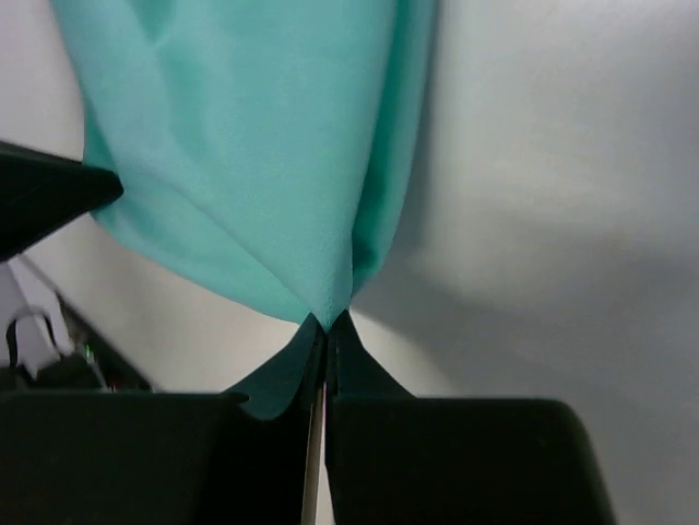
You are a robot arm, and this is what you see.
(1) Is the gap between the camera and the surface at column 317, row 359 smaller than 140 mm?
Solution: yes
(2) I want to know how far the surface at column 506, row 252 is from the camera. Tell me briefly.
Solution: About 129 mm.
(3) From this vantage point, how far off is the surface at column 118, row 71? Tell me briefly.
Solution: About 214 mm.
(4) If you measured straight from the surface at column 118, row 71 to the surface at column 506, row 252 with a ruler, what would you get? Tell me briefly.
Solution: Straight line: 208 mm.
